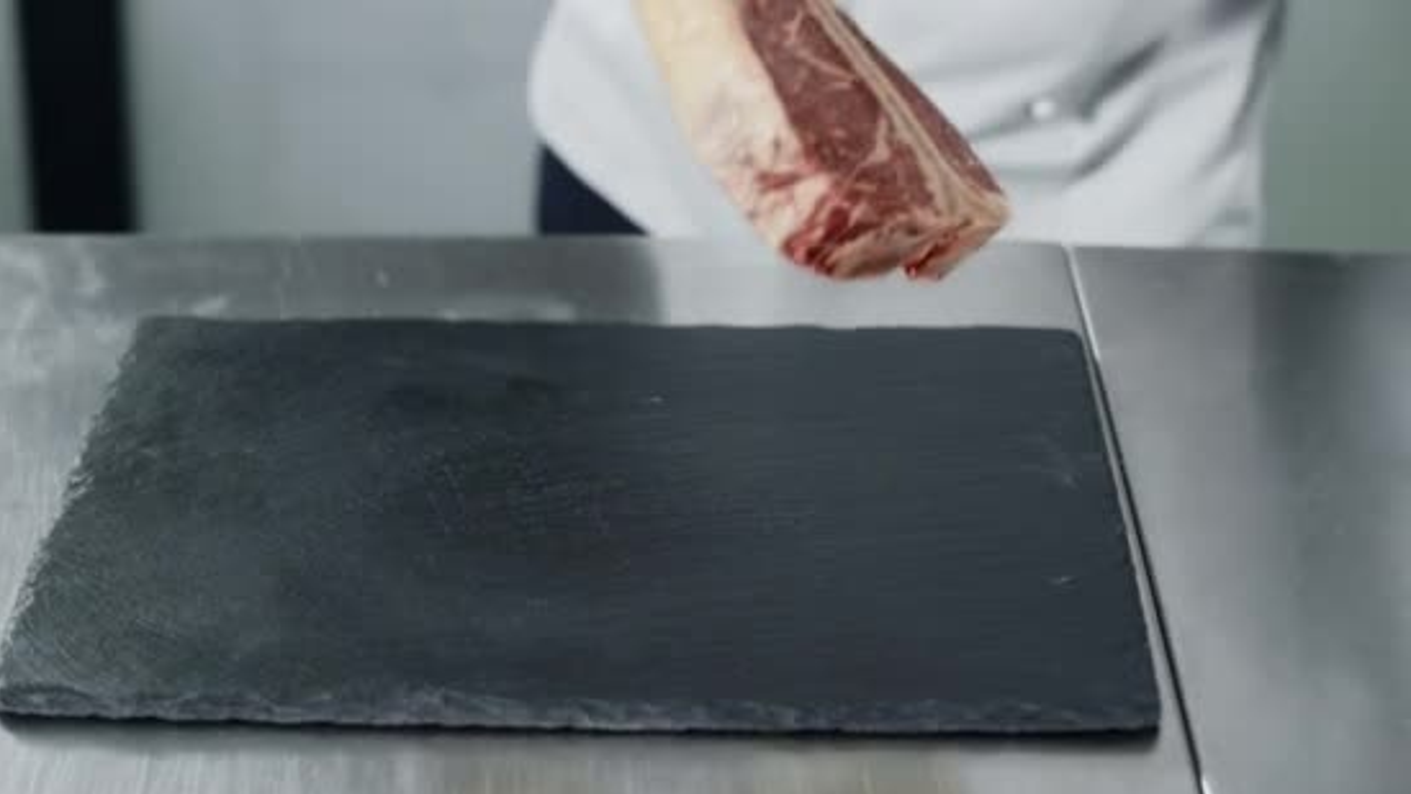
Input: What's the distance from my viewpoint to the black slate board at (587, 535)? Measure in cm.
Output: ~125.6 centimetres
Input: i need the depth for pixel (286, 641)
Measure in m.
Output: ~1.195 metres
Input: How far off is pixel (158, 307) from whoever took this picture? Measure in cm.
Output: ~143.5 centimetres
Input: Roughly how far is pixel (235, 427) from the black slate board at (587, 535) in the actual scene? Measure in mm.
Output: ~160 millimetres
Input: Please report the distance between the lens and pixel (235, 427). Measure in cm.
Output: ~132.2 centimetres
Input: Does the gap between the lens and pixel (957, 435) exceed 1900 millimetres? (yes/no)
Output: No
